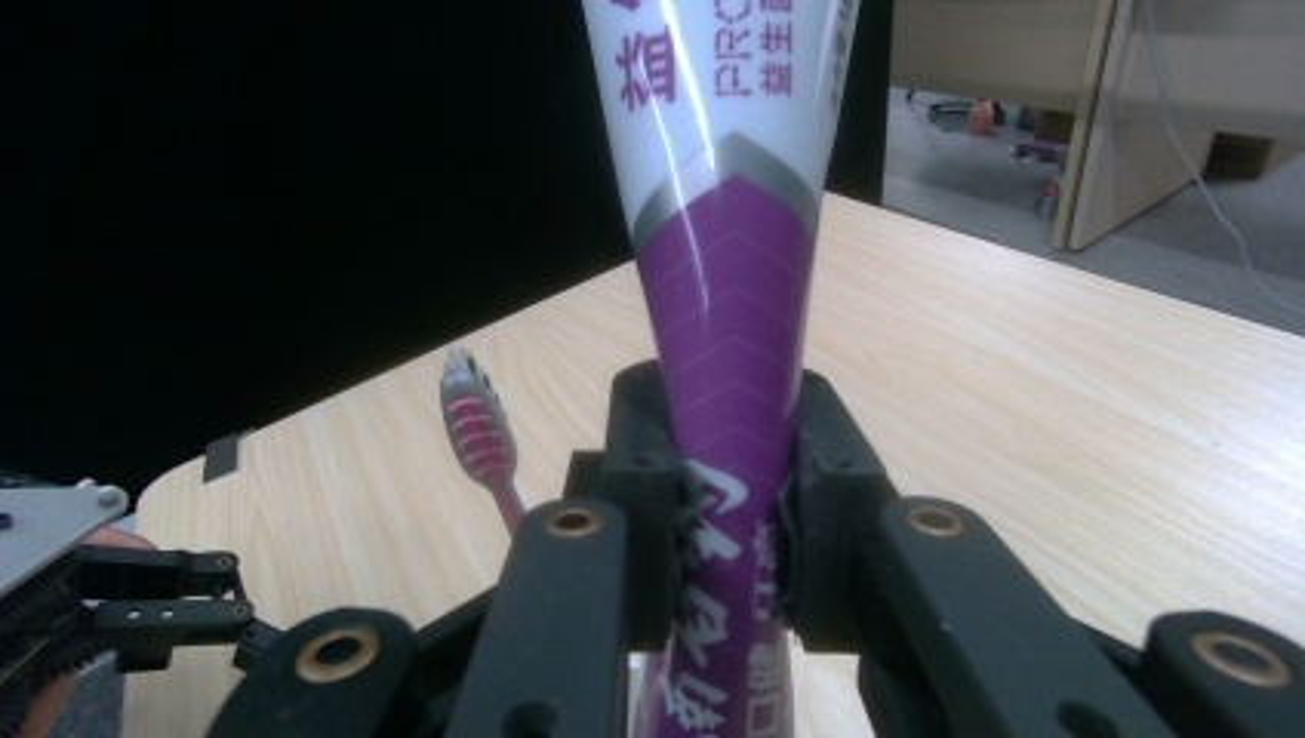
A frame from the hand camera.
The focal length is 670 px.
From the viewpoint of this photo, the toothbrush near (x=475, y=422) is 14 cm away.
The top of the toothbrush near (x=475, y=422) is 18 cm above the tabletop.
